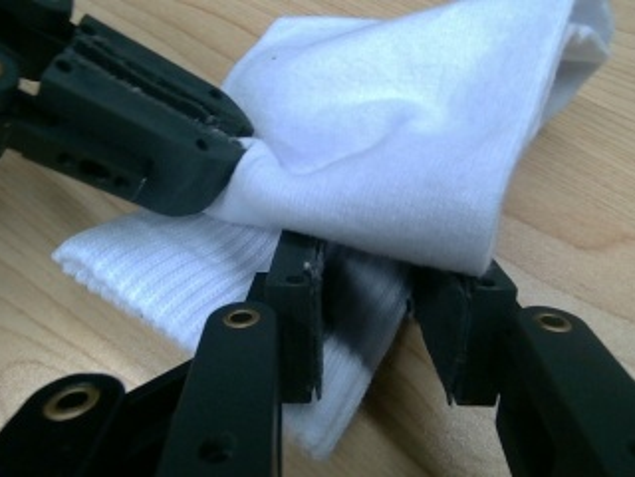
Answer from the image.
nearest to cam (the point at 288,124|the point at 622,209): the point at 288,124
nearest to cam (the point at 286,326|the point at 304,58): the point at 286,326
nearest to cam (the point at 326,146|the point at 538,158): the point at 326,146
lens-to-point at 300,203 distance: 7.8 cm
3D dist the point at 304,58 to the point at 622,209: 9.7 cm
